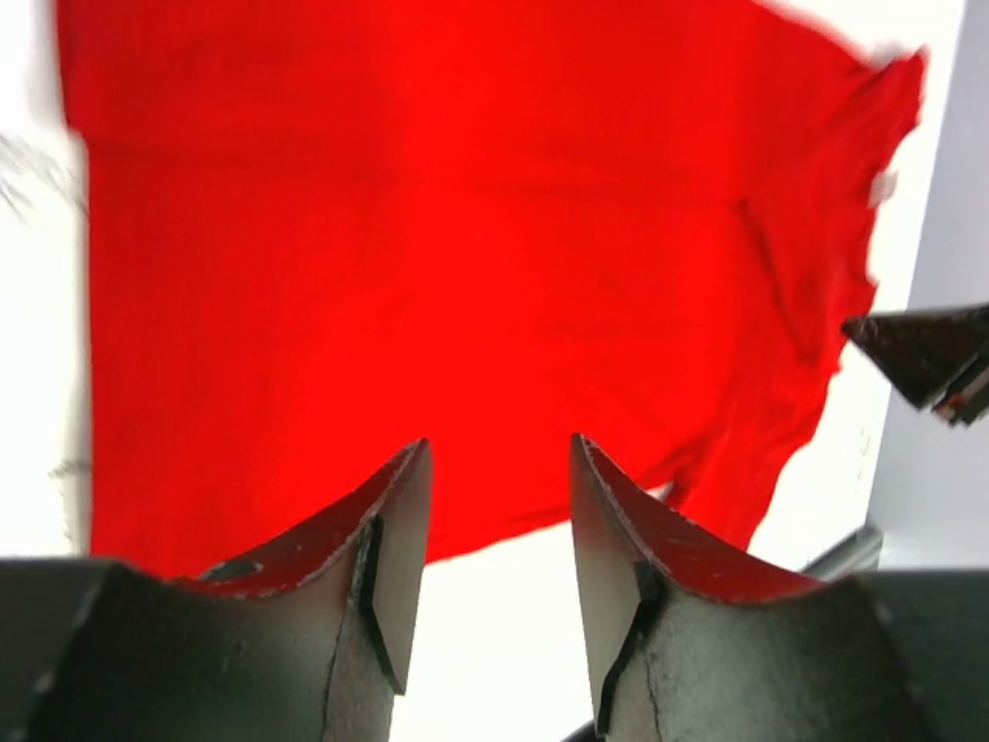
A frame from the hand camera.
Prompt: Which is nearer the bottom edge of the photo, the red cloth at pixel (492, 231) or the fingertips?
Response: the fingertips

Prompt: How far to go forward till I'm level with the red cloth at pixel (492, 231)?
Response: 17.4 cm

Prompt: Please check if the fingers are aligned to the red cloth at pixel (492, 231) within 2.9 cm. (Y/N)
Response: N

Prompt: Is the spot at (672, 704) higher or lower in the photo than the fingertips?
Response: lower

